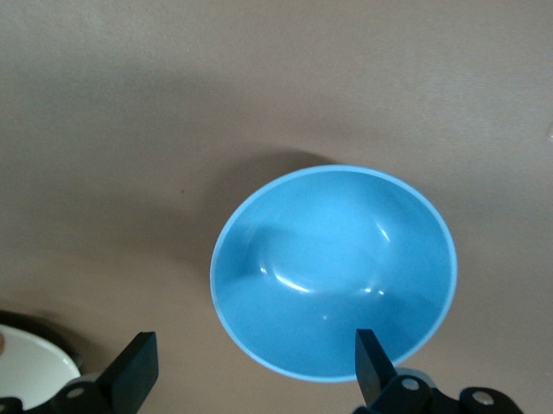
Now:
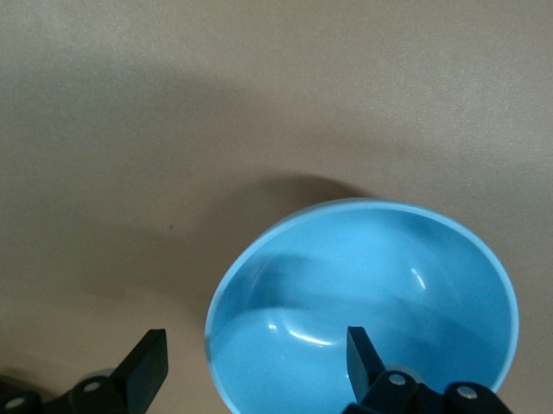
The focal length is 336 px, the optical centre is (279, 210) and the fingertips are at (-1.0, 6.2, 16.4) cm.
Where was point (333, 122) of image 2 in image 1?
[318, 106]
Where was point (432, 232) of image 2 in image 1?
[394, 196]
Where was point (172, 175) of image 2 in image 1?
[184, 148]
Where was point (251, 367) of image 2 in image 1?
[251, 311]
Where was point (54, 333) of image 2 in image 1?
[81, 282]
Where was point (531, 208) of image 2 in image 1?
[481, 183]
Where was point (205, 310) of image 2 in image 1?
[208, 265]
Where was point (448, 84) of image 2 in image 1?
[413, 78]
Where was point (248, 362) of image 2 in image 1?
[249, 306]
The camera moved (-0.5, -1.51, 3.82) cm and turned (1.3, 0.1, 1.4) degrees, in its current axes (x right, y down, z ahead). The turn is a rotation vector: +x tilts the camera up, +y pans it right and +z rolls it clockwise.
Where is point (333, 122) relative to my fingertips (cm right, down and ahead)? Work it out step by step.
In image 1: (318, 106)
Lens distortion: small
Without the rotation = (318, 106) rotated by (-1.3, -0.1, -1.4) degrees = (315, 113)
Parallax in x = 315 − 333 = -18 px
Pixels from centre = 315 − 279 = 36 px
Depth = (focal length × move right − pixels from centre × move ahead) / parallax = (336 × (-0.5) − 36 × 3.82) / (-18) = (-168 − 137.52) / (-18) = -305.52 / (-18) = 17.0 cm
Right of the camera = (x − centre x) × depth / focal length = (333 − 279) × 17.0 / 336 = 2.7 cm
Down from the camera = (y − centre y) × depth / focal length = (122 − 210) × 17.0 / 336 = -4.5 cm
Offset = (right, down, depth) − fingertips = (2.7, -4.5, 17.0) − (-1.0, 6.2, 16.4) = (3.7, -10.7, 0.6) cm
Between the fingers? no
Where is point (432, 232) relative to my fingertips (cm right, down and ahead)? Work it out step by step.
In image 1: (394, 196)
Lens distortion: small
Without the rotation = (394, 196) rotated by (-1.3, -0.1, -1.4) degrees = (393, 201)
Parallax in x = 393 − 432 = -39 px
Pixels from centre = 393 − 279 = 114 px
Depth = (focal length × move right − pixels from centre × move ahead) / parallax = (336 × (-0.5) − 114 × 3.82) / (-39) = (-168 − 435.48) / (-39) = -603.48 / (-39) = 15.5 cm
Right of the camera = (x − centre x) × depth / focal length = (432 − 279) × 15.5 / 336 = 7.1 cm
Down from the camera = (y − centre y) × depth / focal length = (232 − 210) × 15.5 / 336 = 1.0 cm
Offset = (right, down, depth) − fingertips = (7.1, 1.0, 15.5) − (-1.0, 6.2, 16.4) = (8.1, -5.2, -0.9) cm
Between the fingers? no
